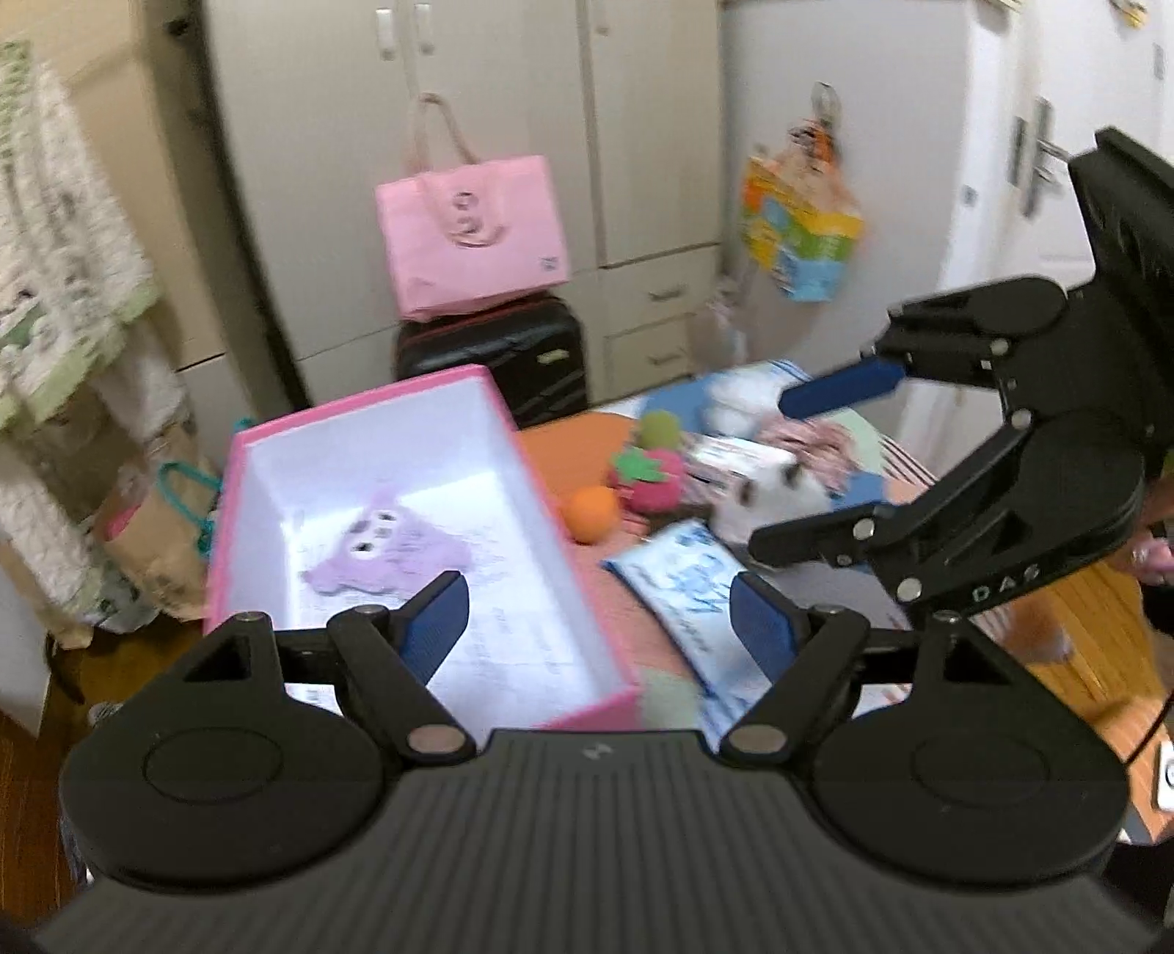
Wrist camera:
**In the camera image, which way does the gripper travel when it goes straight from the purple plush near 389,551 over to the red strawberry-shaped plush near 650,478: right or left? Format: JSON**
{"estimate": "right"}

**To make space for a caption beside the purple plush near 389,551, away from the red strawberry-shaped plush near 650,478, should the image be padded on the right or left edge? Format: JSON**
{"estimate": "left"}

